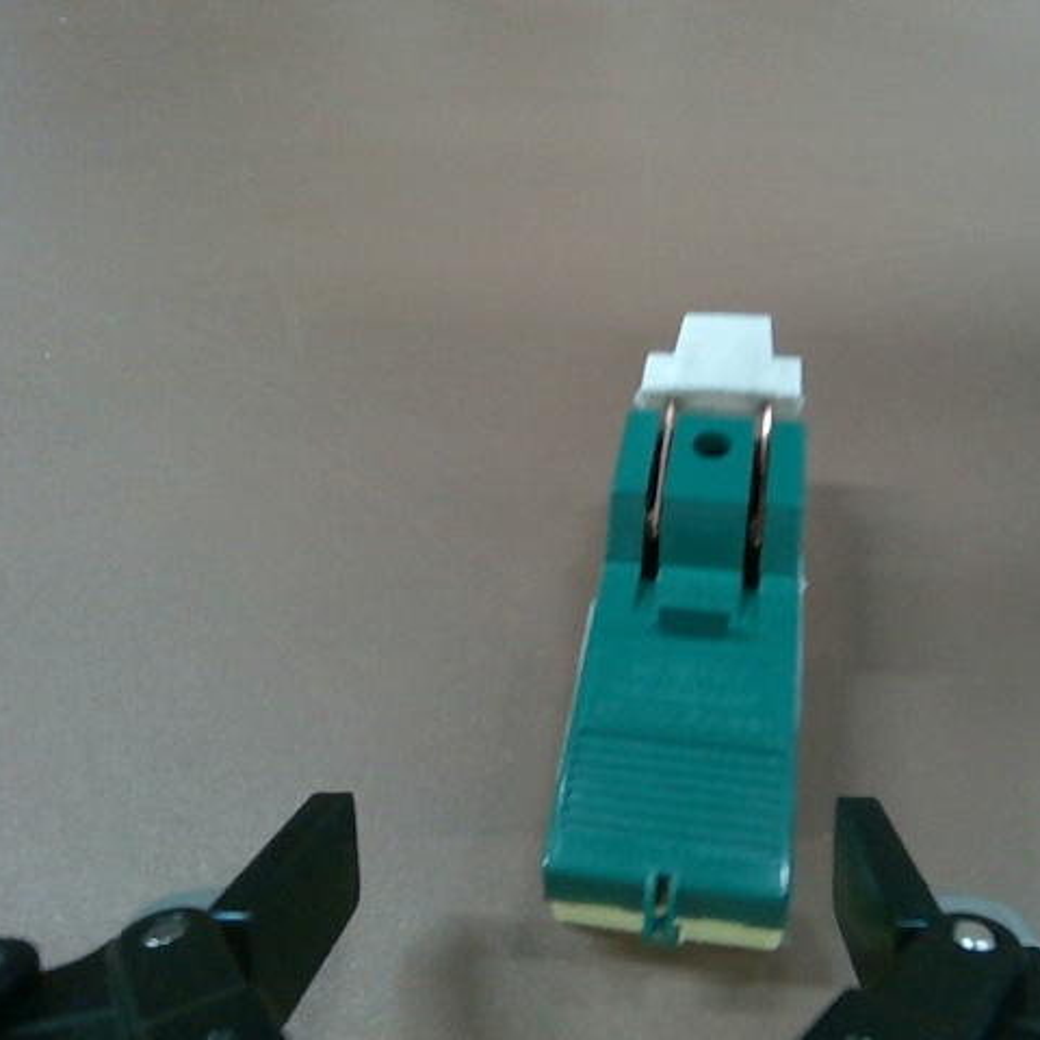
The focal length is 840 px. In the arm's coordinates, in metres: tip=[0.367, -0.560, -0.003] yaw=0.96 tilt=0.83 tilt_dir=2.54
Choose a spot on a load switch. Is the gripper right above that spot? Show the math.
Load switch: pixel (696, 694)
Spot straight below the gripper: (595, 846)
Error right in the image ≈ 0.021 m
Error up in the image ≈ 0.021 m
Image right, in the arm's axes = (cos(yaw), sin(yaw)) = (cos(0.96), sin(0.96)) = (0.574, 0.819)
Image up, in the arm's axes = (-sin(yaw), cos(yaw)) = (-0.819, 0.574)
Move = error right × image right + error up × image up = 0.021 × (0.574, 0.819) + 0.021 × (-0.819, 0.574) = (-0.005, 0.029) m
New position = tip + move = (0.367, -0.560) + (-0.005, 0.029) = (0.362, -0.531) m
Distance to move = √((-0.005)² + 0.029²) = 0.029 m
Lined up (within 0.02 m)? 0.029 ≥ 0.02, so no
